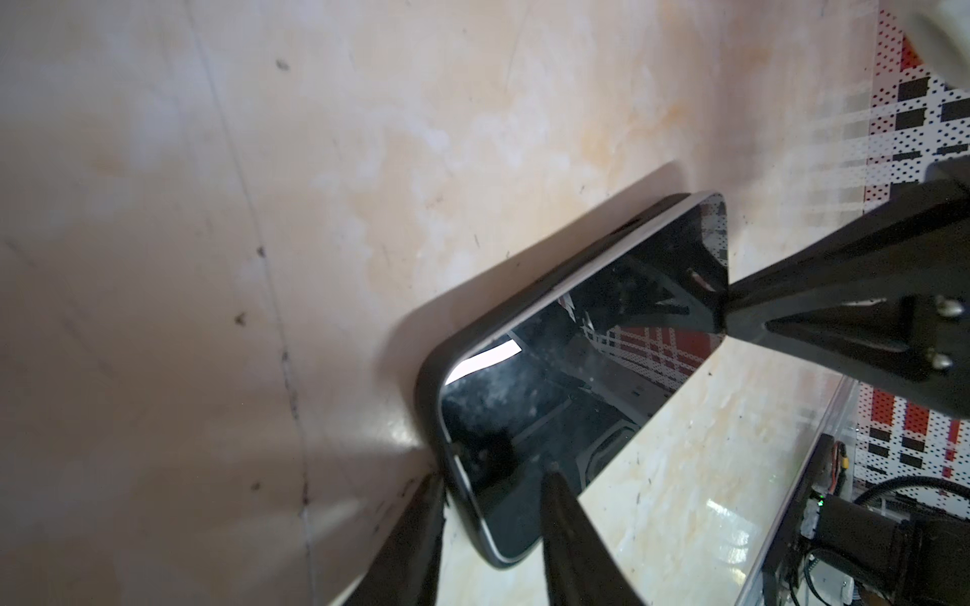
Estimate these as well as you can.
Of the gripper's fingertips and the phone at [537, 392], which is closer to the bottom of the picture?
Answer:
The gripper's fingertips
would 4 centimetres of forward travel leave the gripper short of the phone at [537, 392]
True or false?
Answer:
False
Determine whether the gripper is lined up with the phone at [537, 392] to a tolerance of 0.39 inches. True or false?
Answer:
False
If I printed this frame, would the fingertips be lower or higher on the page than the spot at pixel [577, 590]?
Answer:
Higher
